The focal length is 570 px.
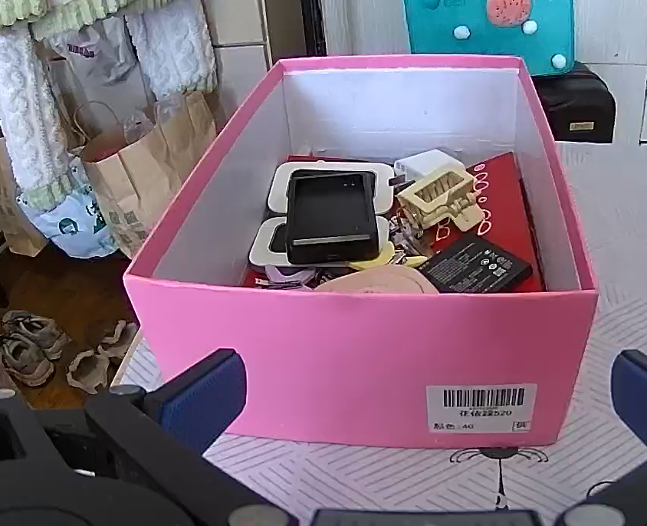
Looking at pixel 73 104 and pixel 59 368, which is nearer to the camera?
pixel 59 368

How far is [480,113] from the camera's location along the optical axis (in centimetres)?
45.5

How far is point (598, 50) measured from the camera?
1.059 metres

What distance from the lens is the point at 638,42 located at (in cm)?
102.7

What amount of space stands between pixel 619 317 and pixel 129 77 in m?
1.382

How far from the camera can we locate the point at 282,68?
1.530ft

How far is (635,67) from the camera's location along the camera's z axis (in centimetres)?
106.4

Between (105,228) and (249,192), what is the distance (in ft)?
3.298

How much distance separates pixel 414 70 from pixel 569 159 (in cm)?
16.9

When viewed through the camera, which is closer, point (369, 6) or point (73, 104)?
point (369, 6)

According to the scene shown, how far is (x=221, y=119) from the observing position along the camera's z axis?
4.769 feet

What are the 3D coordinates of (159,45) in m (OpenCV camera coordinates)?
(-0.396, -0.489, 1.230)

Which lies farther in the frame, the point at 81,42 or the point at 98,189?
the point at 81,42

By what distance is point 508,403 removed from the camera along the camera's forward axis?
25.0cm

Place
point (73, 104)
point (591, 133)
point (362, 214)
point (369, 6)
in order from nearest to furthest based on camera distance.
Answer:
point (362, 214) → point (591, 133) → point (369, 6) → point (73, 104)

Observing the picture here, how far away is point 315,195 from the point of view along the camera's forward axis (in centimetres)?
43.3

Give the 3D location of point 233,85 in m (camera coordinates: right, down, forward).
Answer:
(-0.235, -0.437, 1.383)

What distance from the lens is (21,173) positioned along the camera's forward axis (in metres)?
0.959

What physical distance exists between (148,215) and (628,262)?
1.014 m

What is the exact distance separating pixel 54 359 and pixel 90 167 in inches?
19.11

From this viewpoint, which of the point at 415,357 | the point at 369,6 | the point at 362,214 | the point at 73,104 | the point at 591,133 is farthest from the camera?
the point at 73,104

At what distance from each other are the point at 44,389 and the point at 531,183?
1.238 metres

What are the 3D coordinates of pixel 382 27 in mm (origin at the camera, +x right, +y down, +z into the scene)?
(113, -488, 1123)
